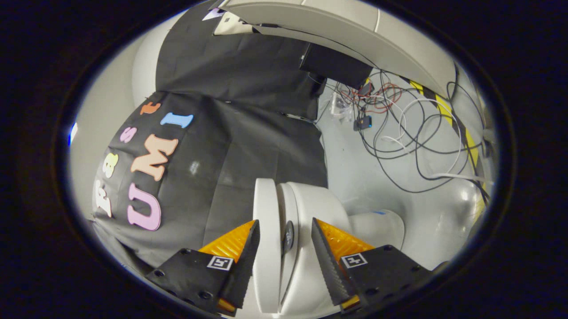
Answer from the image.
The z-distance from the camera to the spot at pixel (285, 137) is 40.8 inches.
The z-distance from the camera to the spot at pixel (210, 122) is 37.9 inches.
The z-distance from the camera to the spot at pixel (327, 111) is 41.1 inches.
